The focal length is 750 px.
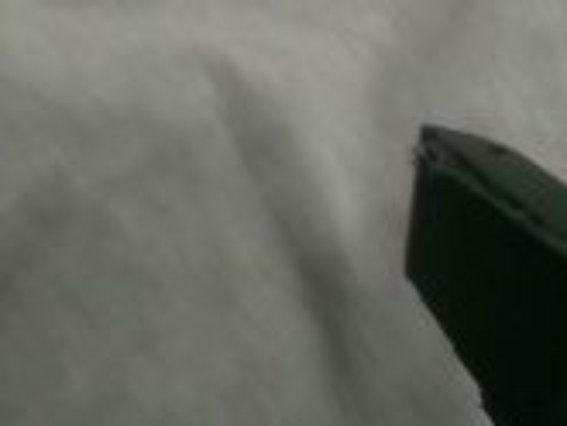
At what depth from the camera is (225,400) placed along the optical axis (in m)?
0.131

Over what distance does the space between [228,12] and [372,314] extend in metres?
0.068

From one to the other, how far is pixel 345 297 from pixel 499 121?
0.057 metres

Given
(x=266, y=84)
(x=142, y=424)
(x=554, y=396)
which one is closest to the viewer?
(x=554, y=396)

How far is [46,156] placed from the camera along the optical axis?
0.131 meters

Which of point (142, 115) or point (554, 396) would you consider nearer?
point (554, 396)

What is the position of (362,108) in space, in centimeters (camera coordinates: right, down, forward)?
(1.6, -2.2, 16.2)

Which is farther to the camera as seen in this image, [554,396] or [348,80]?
[348,80]

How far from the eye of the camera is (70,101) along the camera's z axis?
136 millimetres

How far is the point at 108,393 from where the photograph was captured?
123 mm

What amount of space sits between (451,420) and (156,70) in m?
0.085

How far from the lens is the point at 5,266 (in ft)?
0.401

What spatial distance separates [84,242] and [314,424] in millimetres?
51

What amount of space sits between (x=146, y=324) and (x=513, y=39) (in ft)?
0.364

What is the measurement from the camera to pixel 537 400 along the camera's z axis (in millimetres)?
85

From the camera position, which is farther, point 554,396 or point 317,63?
point 317,63

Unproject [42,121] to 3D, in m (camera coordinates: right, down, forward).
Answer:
(-0.045, -0.017, 0.133)

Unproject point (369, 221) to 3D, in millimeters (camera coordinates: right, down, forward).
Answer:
(16, 1, 153)

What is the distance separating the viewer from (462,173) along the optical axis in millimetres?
99

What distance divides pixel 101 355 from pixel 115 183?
1.22 inches

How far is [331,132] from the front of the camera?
15.7 centimetres

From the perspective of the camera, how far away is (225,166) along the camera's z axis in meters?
0.145

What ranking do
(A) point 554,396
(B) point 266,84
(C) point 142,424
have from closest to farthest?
1. (A) point 554,396
2. (C) point 142,424
3. (B) point 266,84
